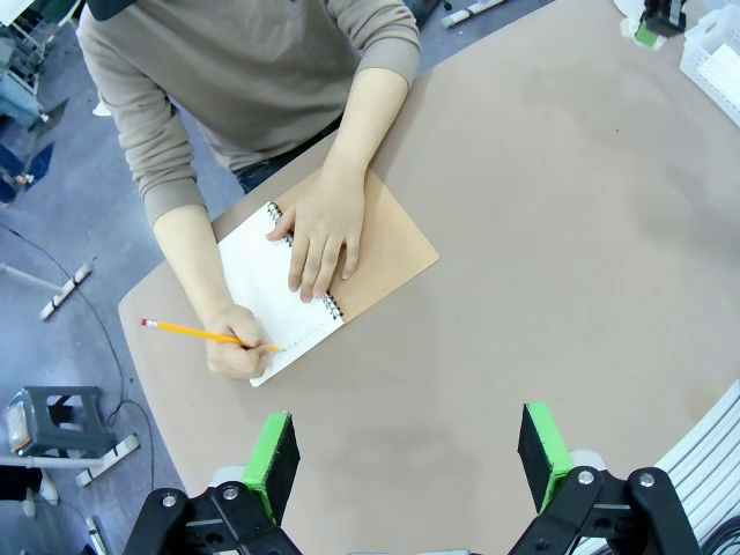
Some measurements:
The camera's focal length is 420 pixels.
**Roughly how far is the point at (x=442, y=391) from the point at (x=117, y=170) in the actual scene, in cm? No need to be exact.**
Approx. 226 centimetres.

**Please determine how far apart the point at (x=250, y=421) and the point at (x=140, y=472) are. (Unit: cm) No need to be exact.**
Approx. 143 centimetres.

**Depth of the point at (x=140, y=472) from the viewer, in cm? No need to be exact.**
Approx. 147 centimetres.

